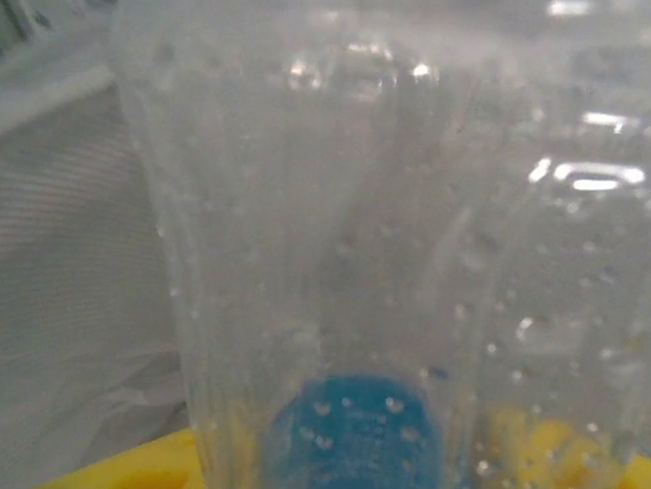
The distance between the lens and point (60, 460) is 0.202 m.
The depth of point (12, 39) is 0.371 m.
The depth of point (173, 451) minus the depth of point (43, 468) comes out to -0.122 m.
